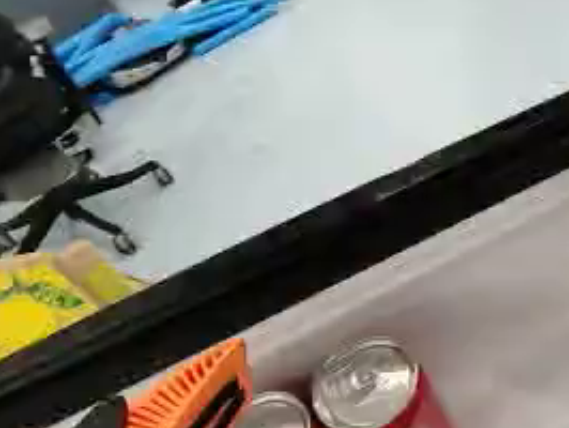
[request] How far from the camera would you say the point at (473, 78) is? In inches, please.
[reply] 75 in.
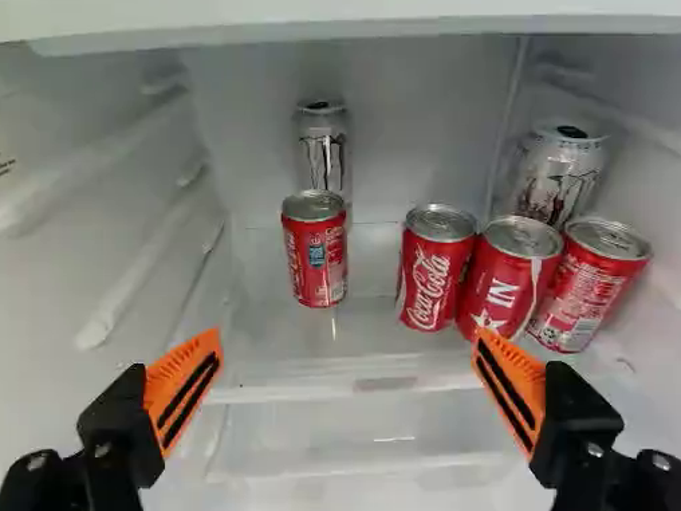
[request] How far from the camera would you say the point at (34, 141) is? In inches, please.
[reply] 7 in.
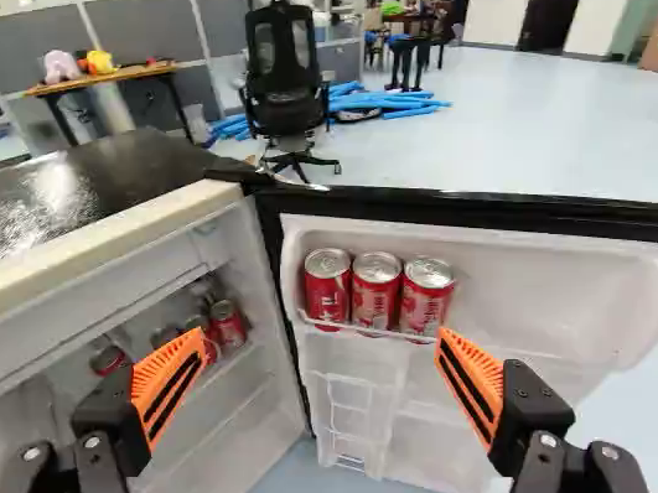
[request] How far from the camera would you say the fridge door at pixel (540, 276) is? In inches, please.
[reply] 13 in.
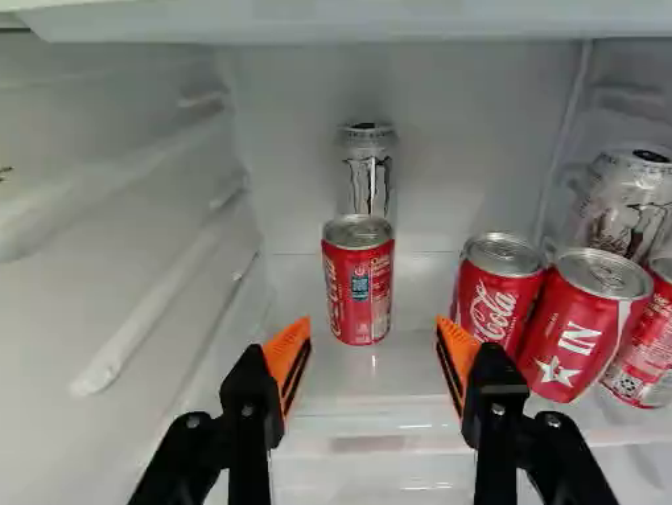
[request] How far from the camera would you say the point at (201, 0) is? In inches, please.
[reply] 4 in.
